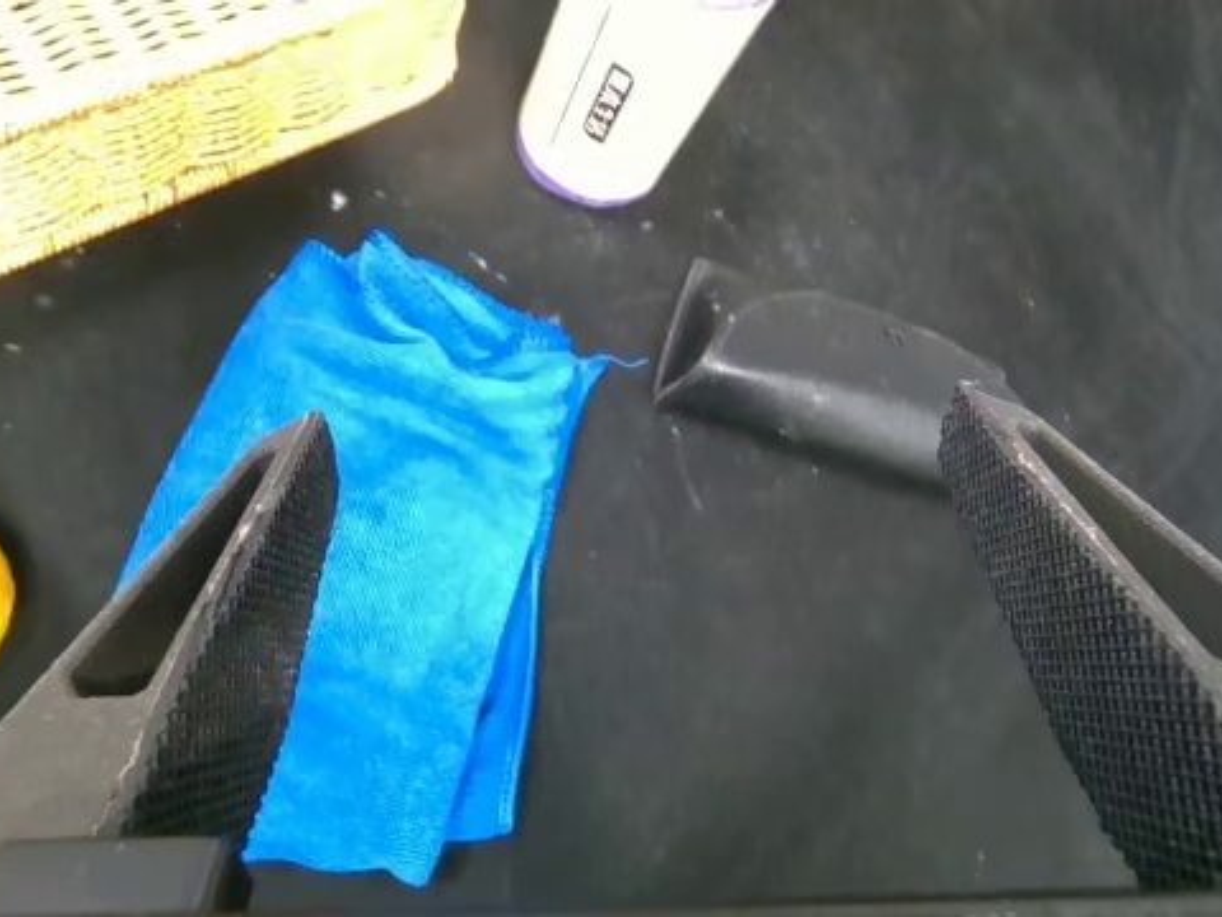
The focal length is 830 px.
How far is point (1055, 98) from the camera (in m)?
0.474
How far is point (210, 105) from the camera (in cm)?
25.2
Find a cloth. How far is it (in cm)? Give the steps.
Position in the image: (385, 561)
Endpoints: (283, 859), (409, 256)
Span in pixels = √((409 - 283)² + (859 - 256)²) = 616 px
Actual span ≈ 18.6 cm
Distance from the camera = focal length × actual span / span in pixels = 830 × 18.6 / 616 = 25.1 cm
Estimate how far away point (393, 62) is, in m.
0.294
